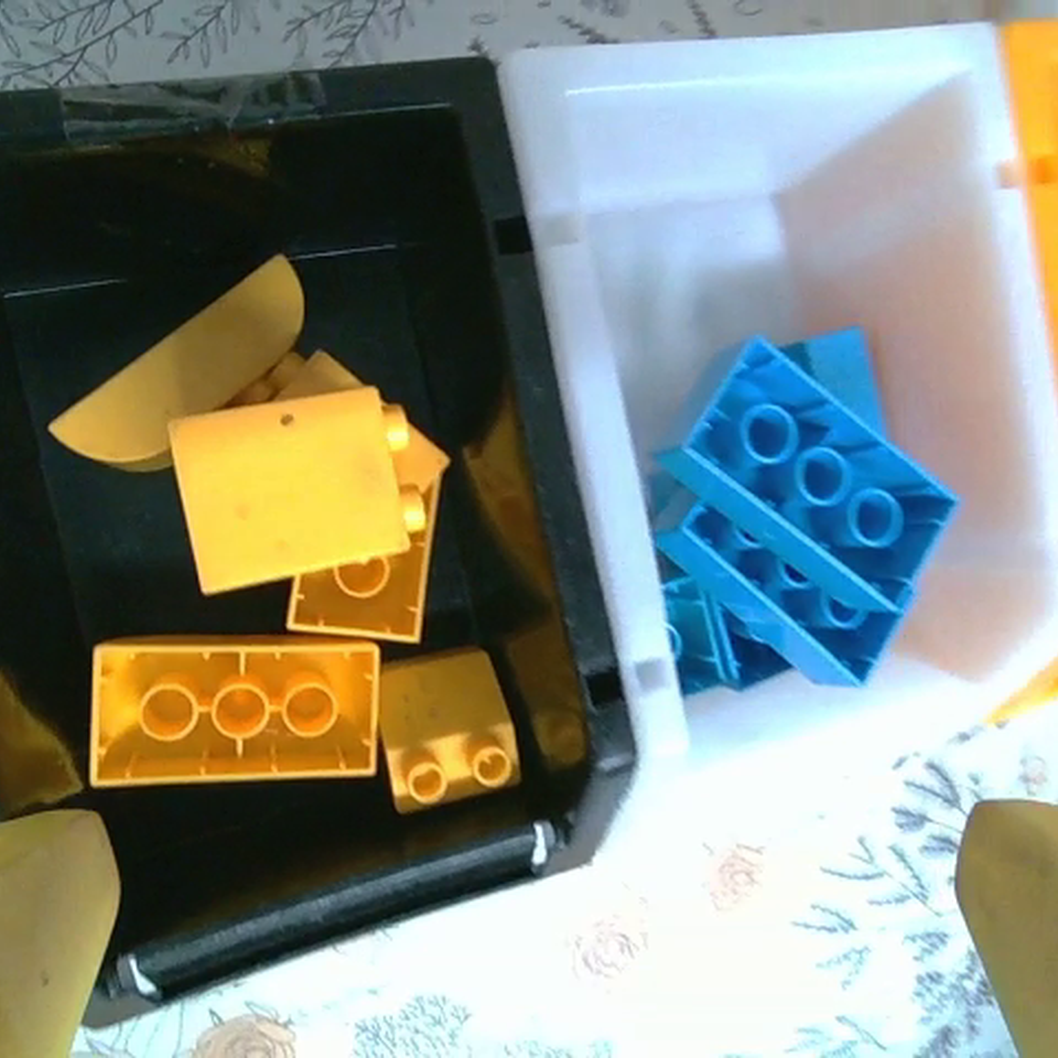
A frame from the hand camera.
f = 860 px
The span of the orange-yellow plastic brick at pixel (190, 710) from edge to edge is 0.03 meters.
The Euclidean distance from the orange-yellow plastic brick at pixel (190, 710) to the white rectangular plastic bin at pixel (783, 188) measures 0.22 meters.
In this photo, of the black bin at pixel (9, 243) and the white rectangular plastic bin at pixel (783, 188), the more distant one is the white rectangular plastic bin.
